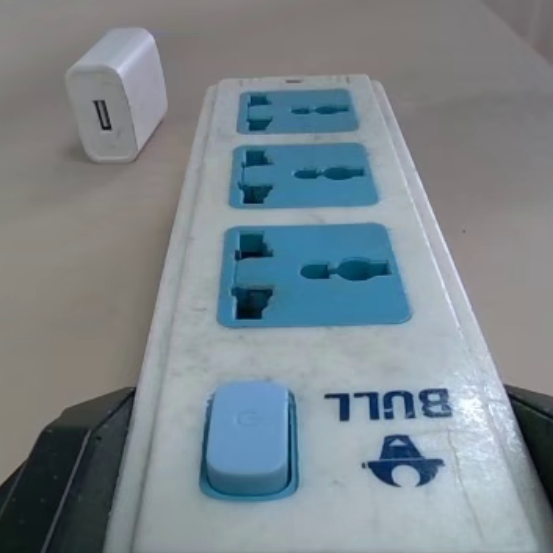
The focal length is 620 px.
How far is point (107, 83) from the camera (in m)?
0.21
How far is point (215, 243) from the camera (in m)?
0.12
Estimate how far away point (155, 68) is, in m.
0.23
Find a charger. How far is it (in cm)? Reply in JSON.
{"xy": [118, 115], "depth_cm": 21.2}
